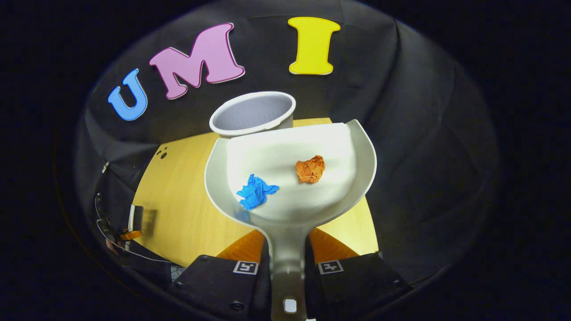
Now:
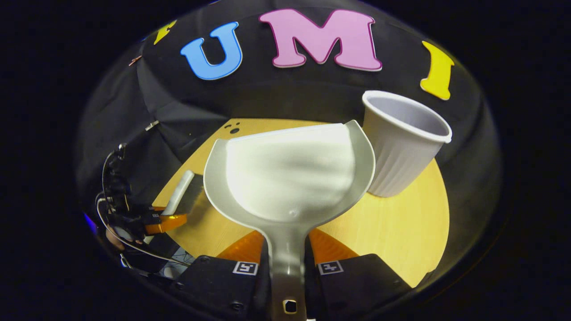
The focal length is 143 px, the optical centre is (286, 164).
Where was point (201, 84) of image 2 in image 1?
[128, 123]
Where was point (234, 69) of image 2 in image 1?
[144, 108]
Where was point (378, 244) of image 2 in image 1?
hidden
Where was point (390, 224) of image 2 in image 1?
hidden
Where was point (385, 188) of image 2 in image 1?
hidden
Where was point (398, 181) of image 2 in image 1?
hidden
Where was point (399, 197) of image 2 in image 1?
hidden
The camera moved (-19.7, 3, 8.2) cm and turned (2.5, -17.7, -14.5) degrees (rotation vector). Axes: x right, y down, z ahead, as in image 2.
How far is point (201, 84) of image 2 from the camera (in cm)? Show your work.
Match in image 1: (128, 123)
Lens distortion: too large to triangulate
Depth ≈ 49.8 cm
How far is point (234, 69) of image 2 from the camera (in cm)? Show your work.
Match in image 1: (144, 108)
Lens distortion: too large to triangulate
Depth ≈ 41.3 cm
